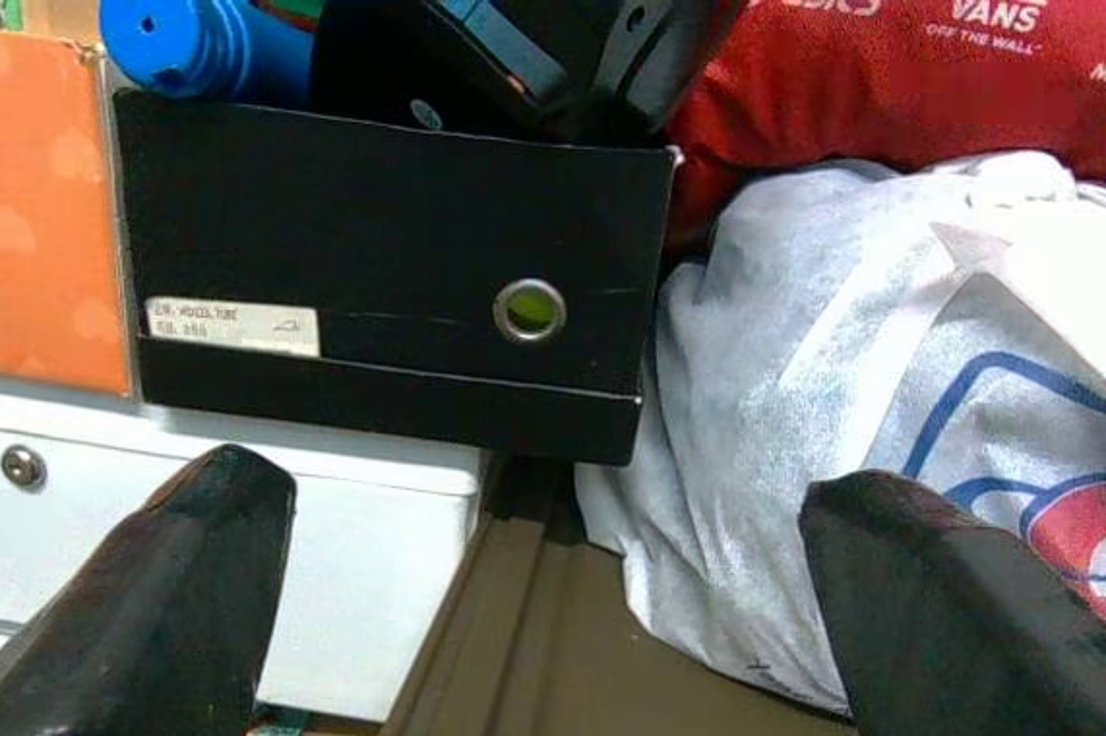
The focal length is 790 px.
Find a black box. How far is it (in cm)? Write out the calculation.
Position in the image: (384, 231)
Edge pixels: (127, 249), (652, 308)
Apparent span = √((652 − 127)² + (308 − 249)²) = 528 px
Real span ≈ 20.4 cm
Depth = focal length × real span / apparent span = 790 × 20.4 / 528 = 30.5 cm
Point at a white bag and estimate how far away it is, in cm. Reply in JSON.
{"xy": [876, 318], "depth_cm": 28.1}
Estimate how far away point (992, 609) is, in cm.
6.7
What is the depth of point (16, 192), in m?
0.307
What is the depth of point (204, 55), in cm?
25.5
